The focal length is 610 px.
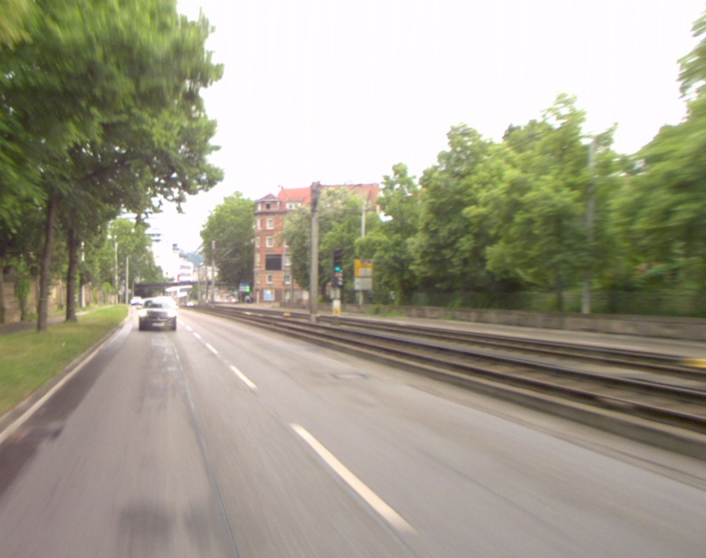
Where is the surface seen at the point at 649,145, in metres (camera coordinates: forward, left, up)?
(27.10, -9.99, 4.84)

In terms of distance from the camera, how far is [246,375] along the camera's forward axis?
1229 centimetres

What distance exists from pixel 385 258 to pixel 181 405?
146ft

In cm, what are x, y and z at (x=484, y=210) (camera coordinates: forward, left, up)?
(3758, -641, 372)

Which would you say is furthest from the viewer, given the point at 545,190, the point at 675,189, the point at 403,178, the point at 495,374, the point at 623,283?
the point at 403,178

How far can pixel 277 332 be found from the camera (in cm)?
2408

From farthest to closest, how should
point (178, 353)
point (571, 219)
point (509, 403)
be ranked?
point (571, 219) → point (178, 353) → point (509, 403)

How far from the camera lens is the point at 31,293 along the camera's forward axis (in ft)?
98.0

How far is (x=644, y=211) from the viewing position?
25.6 meters

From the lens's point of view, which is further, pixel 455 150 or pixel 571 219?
pixel 455 150

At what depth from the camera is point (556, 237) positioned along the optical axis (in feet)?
111

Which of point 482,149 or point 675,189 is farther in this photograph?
point 482,149

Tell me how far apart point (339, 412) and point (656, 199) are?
19.8 metres

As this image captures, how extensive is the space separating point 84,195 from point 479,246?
29909mm

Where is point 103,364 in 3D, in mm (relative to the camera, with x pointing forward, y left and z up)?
(13536, 5944, -2044)

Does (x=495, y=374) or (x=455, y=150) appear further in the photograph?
(x=455, y=150)

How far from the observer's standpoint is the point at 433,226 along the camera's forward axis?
145 ft

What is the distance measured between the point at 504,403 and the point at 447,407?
71 cm

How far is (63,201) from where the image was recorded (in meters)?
19.6

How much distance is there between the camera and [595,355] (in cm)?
1763

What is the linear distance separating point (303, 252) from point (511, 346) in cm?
5976

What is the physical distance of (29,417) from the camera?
6.97 metres

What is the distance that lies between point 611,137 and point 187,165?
21780mm
